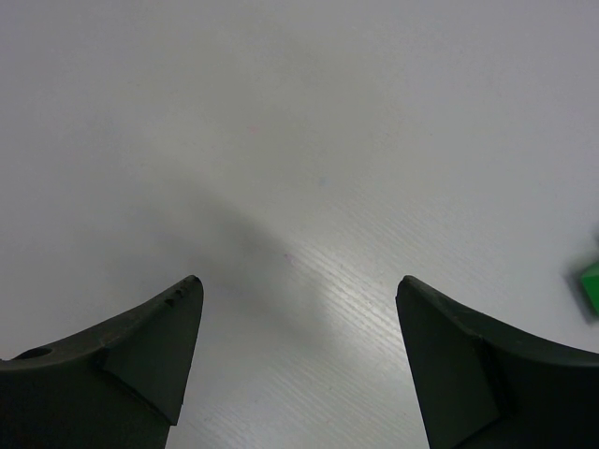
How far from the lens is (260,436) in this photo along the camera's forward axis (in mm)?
276

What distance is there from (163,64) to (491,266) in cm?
32.0

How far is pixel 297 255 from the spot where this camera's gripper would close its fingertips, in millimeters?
144

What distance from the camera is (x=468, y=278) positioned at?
0.985 feet

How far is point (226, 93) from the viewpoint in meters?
0.30

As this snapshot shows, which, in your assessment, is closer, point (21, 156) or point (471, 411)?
point (471, 411)

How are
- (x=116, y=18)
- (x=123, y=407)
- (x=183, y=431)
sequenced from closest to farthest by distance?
(x=123, y=407), (x=183, y=431), (x=116, y=18)

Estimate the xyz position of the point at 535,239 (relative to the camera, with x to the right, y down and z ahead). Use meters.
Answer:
(0.196, 0.011, 0.308)

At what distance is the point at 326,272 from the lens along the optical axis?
11.53 inches

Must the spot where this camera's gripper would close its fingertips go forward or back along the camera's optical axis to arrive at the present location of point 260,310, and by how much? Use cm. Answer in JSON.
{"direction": "forward", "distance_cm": 13.8}

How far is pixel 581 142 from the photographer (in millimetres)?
321

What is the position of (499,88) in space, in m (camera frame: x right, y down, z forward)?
(0.172, -0.122, 0.321)

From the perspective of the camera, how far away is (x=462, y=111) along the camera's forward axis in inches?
12.45

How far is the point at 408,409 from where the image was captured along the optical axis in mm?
285

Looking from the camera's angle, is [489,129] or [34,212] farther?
[489,129]

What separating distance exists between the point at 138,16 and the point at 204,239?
0.20 metres

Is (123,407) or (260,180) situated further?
(260,180)

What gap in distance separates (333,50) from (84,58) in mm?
207

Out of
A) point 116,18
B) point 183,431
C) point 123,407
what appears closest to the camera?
point 123,407

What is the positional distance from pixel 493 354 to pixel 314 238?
0.735ft

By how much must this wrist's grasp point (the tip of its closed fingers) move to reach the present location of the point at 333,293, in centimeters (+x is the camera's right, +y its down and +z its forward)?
(2.5, 2.9, 14.3)

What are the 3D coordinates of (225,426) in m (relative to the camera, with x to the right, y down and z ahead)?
(-0.059, 0.150, 0.275)

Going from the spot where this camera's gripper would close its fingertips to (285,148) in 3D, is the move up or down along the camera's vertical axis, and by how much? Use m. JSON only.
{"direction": "up", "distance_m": 0.088}

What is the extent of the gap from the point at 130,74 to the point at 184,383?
271 mm

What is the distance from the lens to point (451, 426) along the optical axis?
95mm

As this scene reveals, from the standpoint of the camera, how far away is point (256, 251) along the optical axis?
0.29 metres

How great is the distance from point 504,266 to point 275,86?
0.796ft
